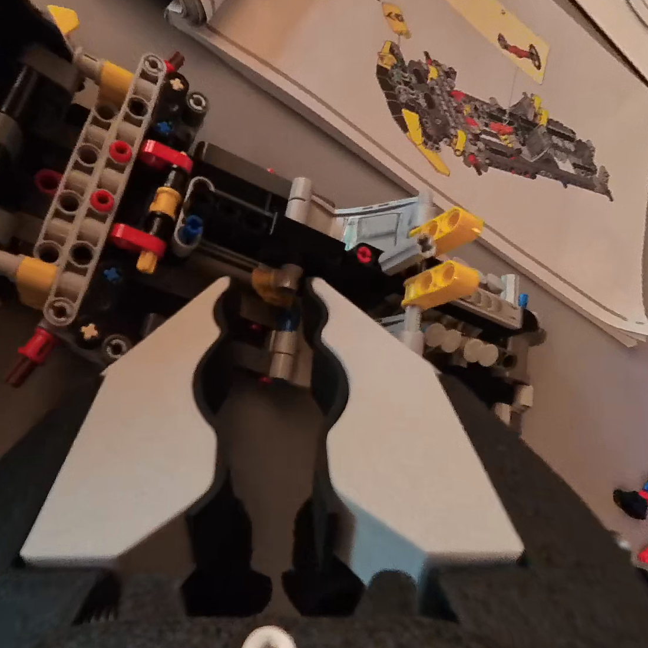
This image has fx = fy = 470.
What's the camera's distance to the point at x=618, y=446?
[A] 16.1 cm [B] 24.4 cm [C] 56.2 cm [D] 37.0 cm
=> B
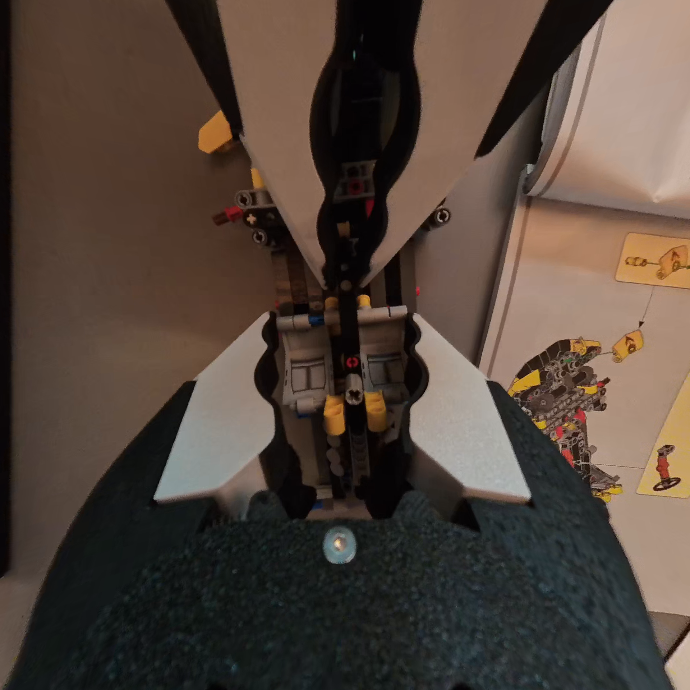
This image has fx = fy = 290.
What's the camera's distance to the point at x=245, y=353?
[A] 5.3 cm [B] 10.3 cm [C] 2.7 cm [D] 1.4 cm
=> B
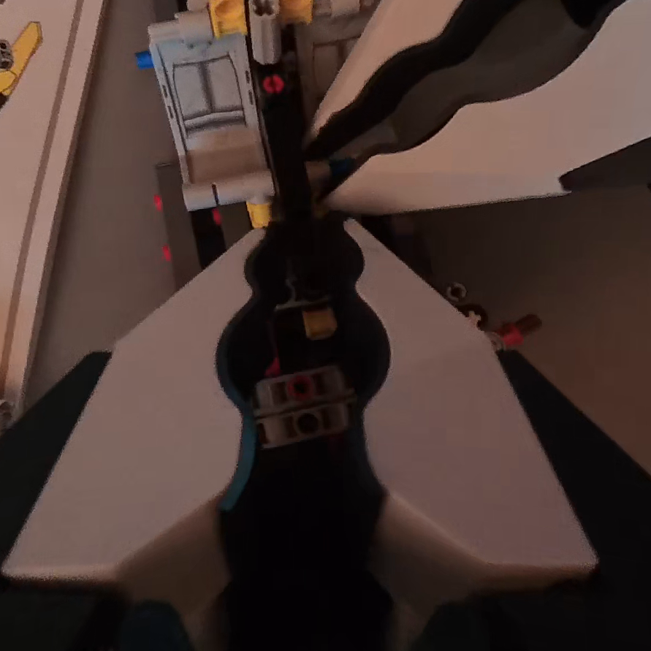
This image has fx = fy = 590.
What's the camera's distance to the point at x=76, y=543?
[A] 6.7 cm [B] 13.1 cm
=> A
